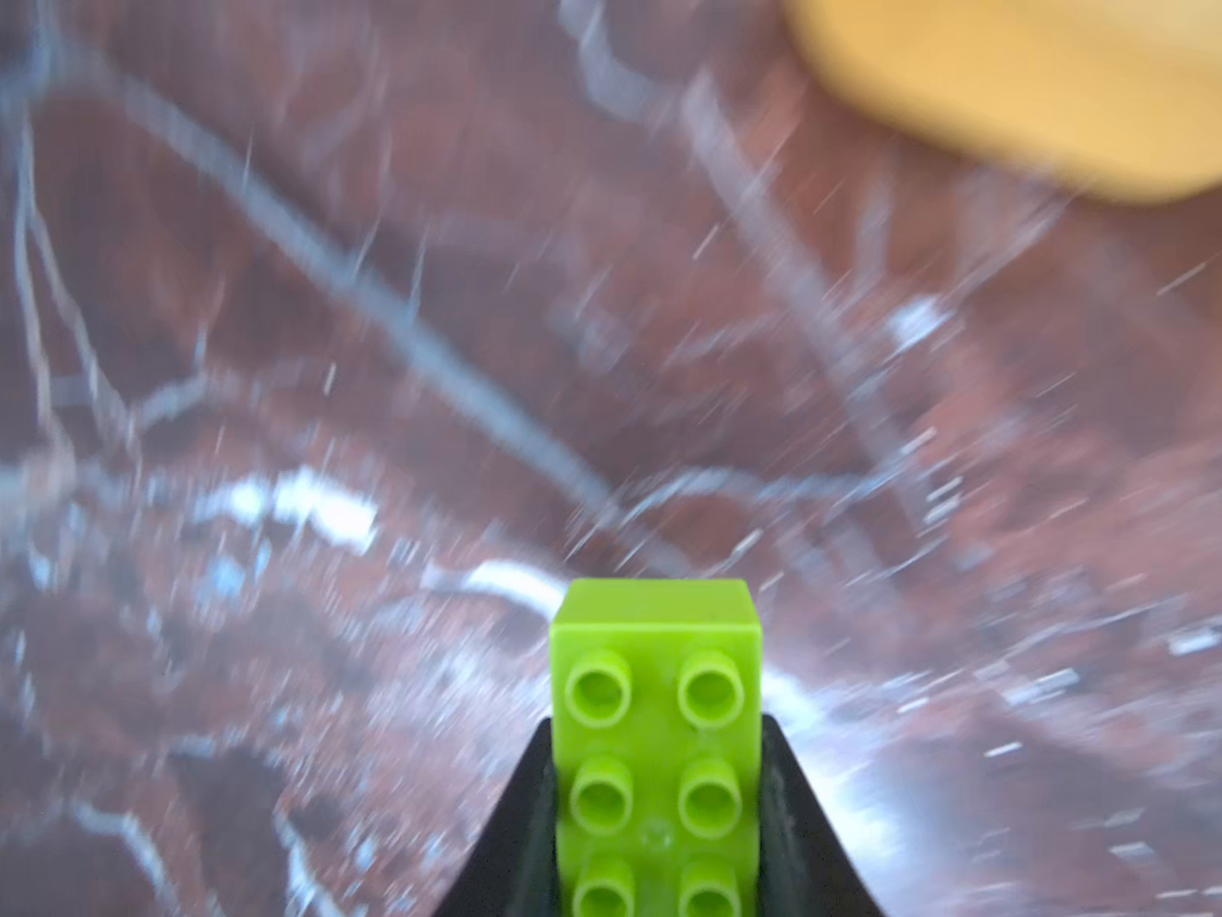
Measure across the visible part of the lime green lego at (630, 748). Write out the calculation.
Actual size ≈ 3.0 cm
Edges: (554, 748), (760, 748)
Apparent size = 760 − 554 = 206 px
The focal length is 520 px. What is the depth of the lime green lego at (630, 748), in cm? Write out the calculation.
Depth = focal length × actual size / apparent size = 520 × 3.0 / 206 = 7.6 cm
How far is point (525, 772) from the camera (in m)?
0.078
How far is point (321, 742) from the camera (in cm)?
15.7
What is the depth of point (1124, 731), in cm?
15.6
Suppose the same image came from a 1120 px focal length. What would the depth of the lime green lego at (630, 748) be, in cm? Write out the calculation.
Depth = focal length × actual size / apparent size = 1120 × 3.0 / 206 = 16.3 cm
